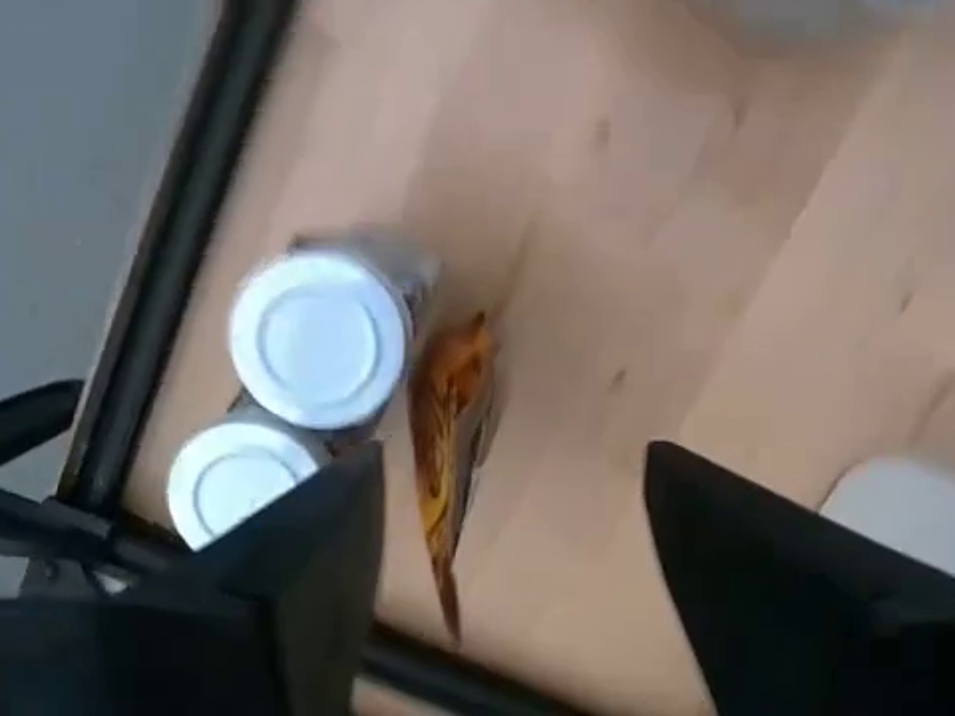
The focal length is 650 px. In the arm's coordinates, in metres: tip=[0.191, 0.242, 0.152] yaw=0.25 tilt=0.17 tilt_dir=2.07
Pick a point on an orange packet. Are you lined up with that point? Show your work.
Orange packet: at (452, 426)
Where the gripper would land: (503, 341)
Error right in the image: about -0.016 m
Error up in the image: about -0.009 m
Image right, in the arm's axes = (cos(yaw), sin(yaw)) = (cos(0.25), sin(0.25)) = (0.969, 0.247)
Image up, in the arm's axes = (-sin(yaw), cos(yaw)) = (-0.247, 0.969)
Move = error right * image right + error up * image up = -0.016 * (0.969, 0.247) + (-0.009) * (-0.247, 0.969) = (-0.013, -0.013) m
Goal = tip + move = (0.191, 0.242) + (-0.013, -0.013) = (0.178, 0.229) m
Length of the move = sqrt((-0.013)^2 + (-0.013)^2) = 0.018 m
Lined up (within 0.02 m)? 0.018 < 0.02, so yes
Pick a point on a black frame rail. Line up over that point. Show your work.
Black frame rail: at (168, 257)
Where the gripper would land: (503, 341)
Error right in the image: about -0.126 m
Error up in the image: about 0.035 m
Image right, in the arm's axes = (cos(yaw), sin(yaw)) = (cos(0.25), sin(0.25)) = (0.969, 0.247)
Image up, in the arm's axes = (-sin(yaw), cos(yaw)) = (-0.247, 0.969)
Move = error right * image right + error up * image up = -0.126 * (0.969, 0.247) + 0.035 * (-0.247, 0.969) = (-0.131, 0.003) m
Goal = tip + move = (0.191, 0.242) + (-0.131, 0.003) = (0.060, 0.245) m
Length of the move = sqrt((-0.131)^2 + 0.003^2) = 0.131 m
Lined up before the move (within 0.02 m)? 0.131 >= 0.02, so no
